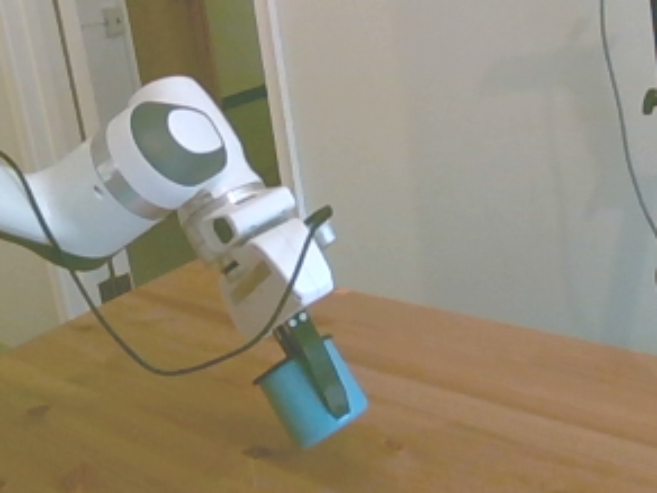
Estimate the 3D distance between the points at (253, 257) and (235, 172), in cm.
8.3
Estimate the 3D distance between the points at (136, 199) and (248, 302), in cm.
17.8
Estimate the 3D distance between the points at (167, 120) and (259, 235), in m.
0.123
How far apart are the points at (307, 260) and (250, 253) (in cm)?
5.8
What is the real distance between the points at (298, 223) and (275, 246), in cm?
3.1
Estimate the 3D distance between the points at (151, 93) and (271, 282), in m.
0.201
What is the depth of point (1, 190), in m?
0.713
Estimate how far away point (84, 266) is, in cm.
78.7
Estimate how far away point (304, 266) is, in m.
0.746
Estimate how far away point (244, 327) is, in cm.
89.6
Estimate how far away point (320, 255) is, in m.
0.755
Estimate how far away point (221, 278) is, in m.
0.892
